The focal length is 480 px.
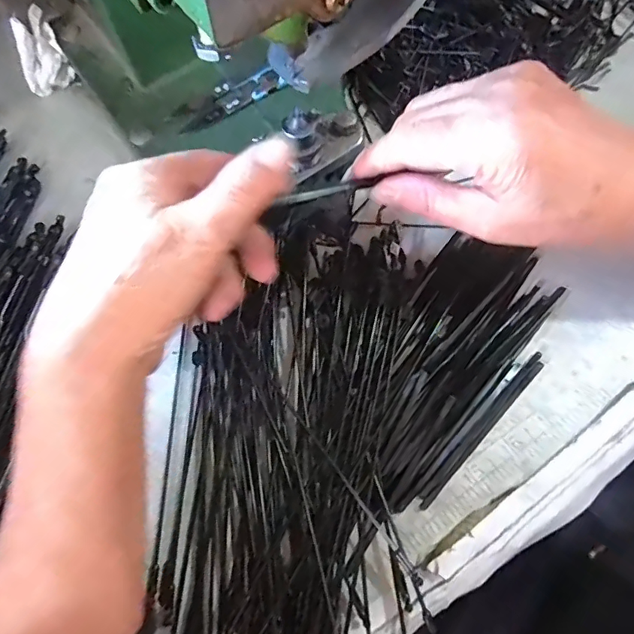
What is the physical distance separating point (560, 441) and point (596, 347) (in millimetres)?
56

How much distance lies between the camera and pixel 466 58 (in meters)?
0.315

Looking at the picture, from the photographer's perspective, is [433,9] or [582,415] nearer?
[582,415]

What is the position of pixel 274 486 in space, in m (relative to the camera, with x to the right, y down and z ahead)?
(-0.022, 0.087, 0.245)

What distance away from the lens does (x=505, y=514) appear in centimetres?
23.1

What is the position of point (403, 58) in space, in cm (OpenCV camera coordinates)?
(5.7, -17.1, 31.7)

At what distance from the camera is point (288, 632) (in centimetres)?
21.2

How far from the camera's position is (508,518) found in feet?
0.754

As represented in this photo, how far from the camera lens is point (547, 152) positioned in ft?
0.617

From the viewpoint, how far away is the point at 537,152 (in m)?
0.187

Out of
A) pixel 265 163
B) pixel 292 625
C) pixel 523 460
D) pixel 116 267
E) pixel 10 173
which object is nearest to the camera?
pixel 116 267

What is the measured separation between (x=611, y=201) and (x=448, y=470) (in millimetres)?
144

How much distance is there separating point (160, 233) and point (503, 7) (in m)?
0.309

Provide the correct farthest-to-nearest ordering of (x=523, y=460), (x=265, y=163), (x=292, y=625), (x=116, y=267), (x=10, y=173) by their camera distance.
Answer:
(x=10, y=173)
(x=523, y=460)
(x=292, y=625)
(x=265, y=163)
(x=116, y=267)

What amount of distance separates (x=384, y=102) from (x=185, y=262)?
0.697 feet

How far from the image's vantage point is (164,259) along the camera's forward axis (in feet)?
0.545

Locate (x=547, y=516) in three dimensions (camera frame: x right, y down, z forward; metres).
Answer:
(0.111, 0.095, 0.232)

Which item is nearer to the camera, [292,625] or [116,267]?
[116,267]

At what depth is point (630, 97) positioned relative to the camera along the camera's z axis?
1.031 feet

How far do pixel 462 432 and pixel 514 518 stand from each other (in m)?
0.045

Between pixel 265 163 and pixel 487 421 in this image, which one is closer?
pixel 265 163

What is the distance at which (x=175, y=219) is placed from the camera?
6.80 inches

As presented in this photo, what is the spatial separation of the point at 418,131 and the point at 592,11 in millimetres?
241
